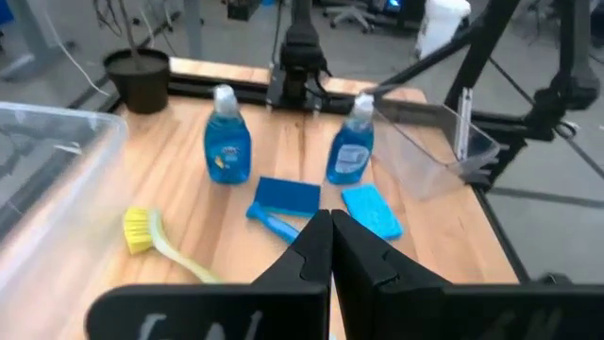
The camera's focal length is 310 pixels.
Query: State the lateral offset of the bottle at (227, 140) with respect to the gripper tips. Measure in mm.
Result: 125 left
Query: Along the direction of approach, how far does the bottle at (227, 140) lie ahead of the tips (mm)?
Result: 348
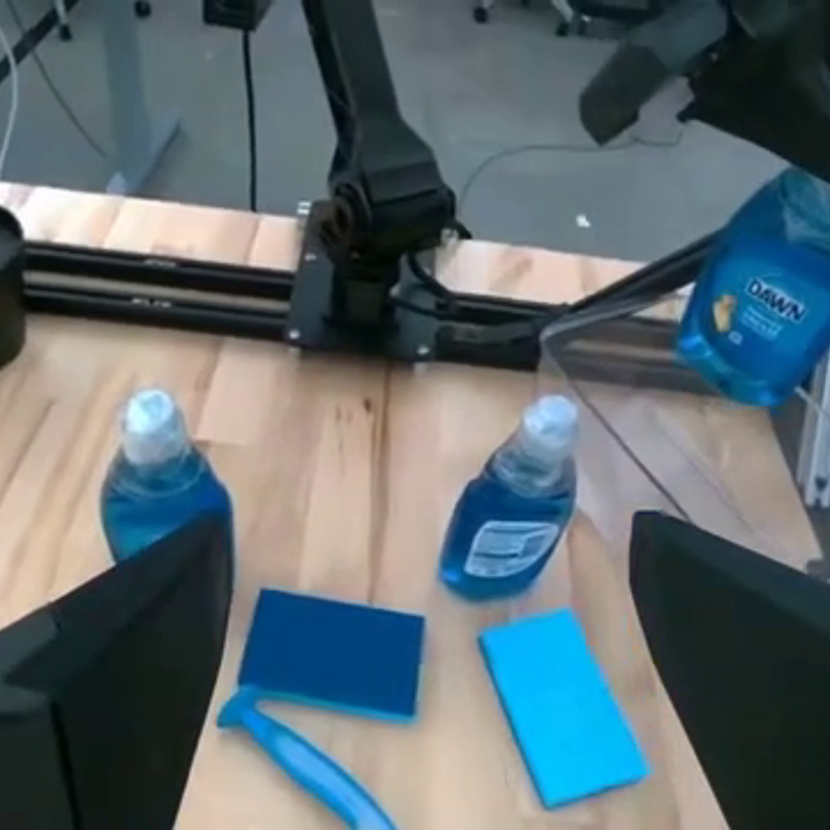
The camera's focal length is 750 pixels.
Query: State the lateral offset of the soap bottle at (162, 485) with respect to the gripper tips. Measure in mm.
Result: 117 left
Query: Along the direction of approach, how far does the soap bottle at (162, 485) lie ahead of the tips (mm)?
Result: 250
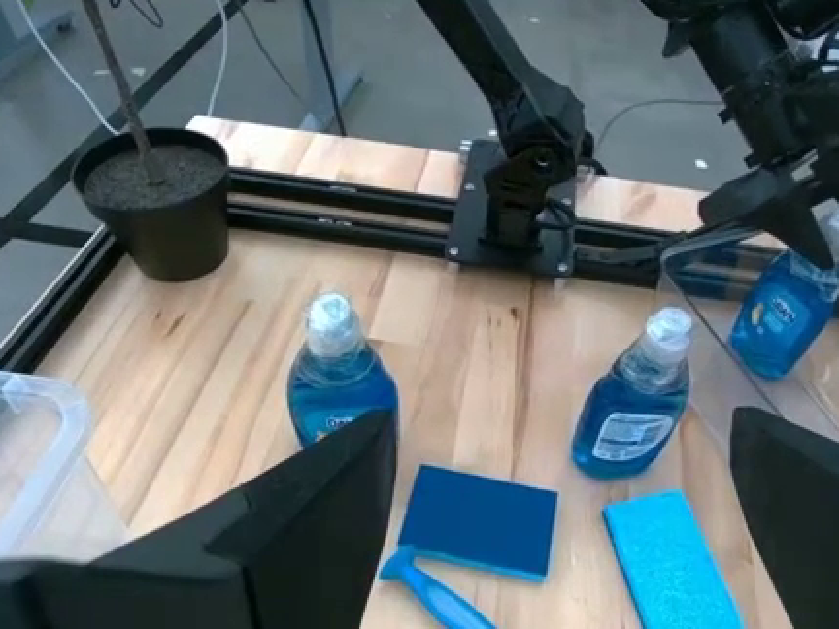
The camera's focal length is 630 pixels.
Query: State the lateral offset of the light blue sponge at (682, 596) with respect to the gripper tips. Measure in mm.
Result: 104 right
Query: Along the direction of approach, how far does the light blue sponge at (682, 596) lie ahead of the tips (mm)?
Result: 239
